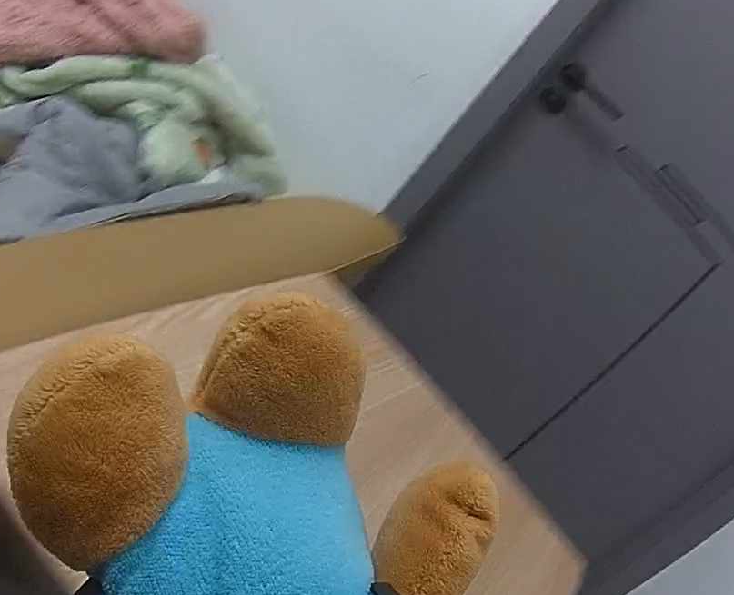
Q1. For point (452, 107) and point (272, 445), whose distance to the camera is larger?
A1. point (452, 107)

Q2. So how far is point (678, 31) from the teddy bear at (247, 548)?
A2. about 1.33 m

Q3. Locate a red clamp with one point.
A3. can't see any red clamp

